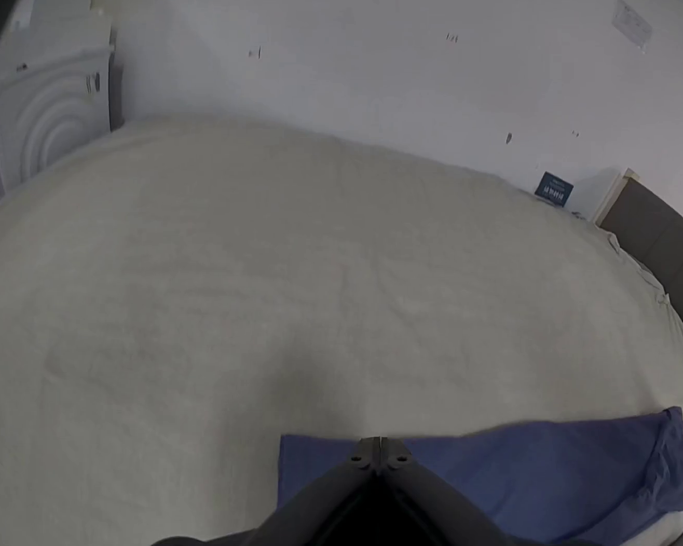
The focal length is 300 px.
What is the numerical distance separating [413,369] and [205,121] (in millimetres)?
1018

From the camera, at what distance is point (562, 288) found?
1.578ft

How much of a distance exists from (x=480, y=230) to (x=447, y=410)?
0.440 metres

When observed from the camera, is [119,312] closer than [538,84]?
Yes

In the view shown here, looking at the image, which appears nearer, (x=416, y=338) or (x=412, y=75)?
(x=416, y=338)

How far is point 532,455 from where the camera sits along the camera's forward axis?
217 mm

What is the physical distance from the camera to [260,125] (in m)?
0.916

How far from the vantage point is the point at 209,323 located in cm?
28.9

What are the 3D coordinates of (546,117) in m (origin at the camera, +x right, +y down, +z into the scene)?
(0.763, -0.646, 0.866)

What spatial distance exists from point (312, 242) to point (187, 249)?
6.89 inches

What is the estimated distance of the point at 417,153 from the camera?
104.9 cm

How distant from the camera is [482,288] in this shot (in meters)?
0.420

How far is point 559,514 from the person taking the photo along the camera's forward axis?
0.533 ft

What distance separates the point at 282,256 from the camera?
38.6 centimetres

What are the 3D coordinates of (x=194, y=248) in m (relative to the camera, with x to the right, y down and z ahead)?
(-0.199, -0.037, 0.371)

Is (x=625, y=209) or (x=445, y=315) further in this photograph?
(x=625, y=209)

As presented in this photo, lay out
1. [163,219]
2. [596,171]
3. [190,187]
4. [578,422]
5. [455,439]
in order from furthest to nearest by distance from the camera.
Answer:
1. [596,171]
2. [190,187]
3. [163,219]
4. [578,422]
5. [455,439]

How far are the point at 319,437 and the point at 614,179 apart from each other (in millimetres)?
1571

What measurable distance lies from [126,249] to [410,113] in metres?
0.978

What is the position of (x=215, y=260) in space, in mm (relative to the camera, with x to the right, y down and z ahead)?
(-162, -19, 360)

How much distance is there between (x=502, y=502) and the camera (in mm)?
180

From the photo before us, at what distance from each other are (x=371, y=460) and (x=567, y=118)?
1.353 meters

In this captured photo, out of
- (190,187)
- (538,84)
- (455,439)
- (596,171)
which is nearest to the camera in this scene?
(455,439)
